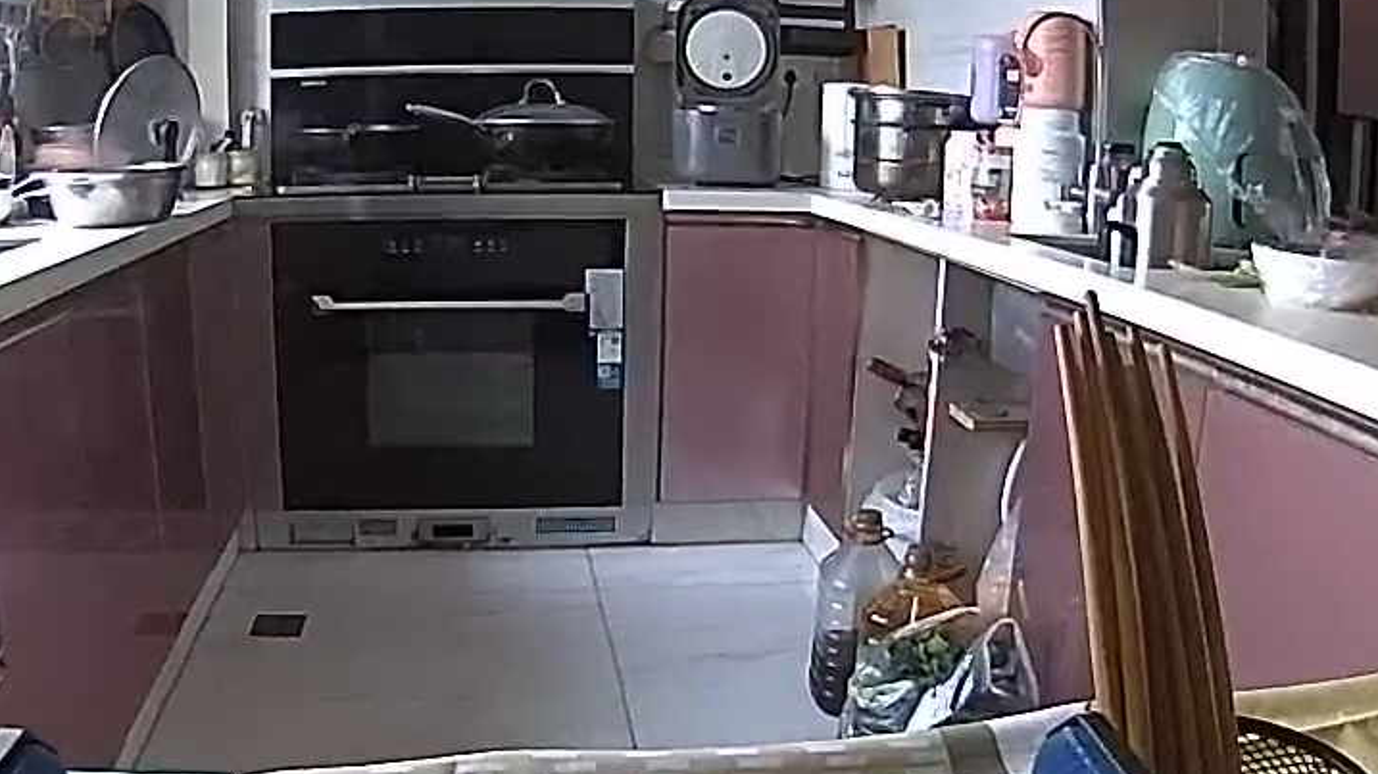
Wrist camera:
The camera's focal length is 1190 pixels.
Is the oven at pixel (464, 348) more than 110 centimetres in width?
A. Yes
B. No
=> B.
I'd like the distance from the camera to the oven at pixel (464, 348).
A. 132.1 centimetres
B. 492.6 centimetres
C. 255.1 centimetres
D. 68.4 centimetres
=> C.
